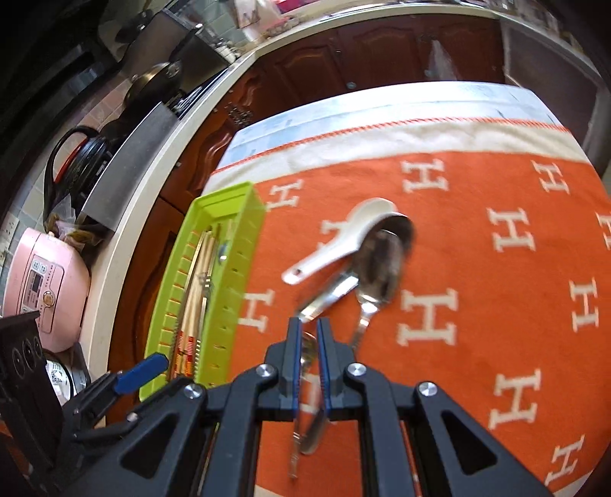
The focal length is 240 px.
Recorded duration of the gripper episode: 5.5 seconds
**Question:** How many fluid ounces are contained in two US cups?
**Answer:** Two US cups contain 16 US fluid ounces.

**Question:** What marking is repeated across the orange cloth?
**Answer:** A white letter H

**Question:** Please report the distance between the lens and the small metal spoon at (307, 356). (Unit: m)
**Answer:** The camera is separated from the small metal spoon at (307, 356) by 0.193 m.

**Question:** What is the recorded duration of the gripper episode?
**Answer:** 5.5 seconds

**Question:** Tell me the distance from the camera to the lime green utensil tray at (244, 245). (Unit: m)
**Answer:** The lime green utensil tray at (244, 245) is at a depth of 0.253 m.

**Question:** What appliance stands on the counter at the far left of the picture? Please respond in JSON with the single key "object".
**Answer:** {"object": "pink rice cooker"}

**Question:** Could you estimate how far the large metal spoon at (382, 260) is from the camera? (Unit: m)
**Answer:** The camera sees the large metal spoon at (382, 260) at a depth of 0.182 m.

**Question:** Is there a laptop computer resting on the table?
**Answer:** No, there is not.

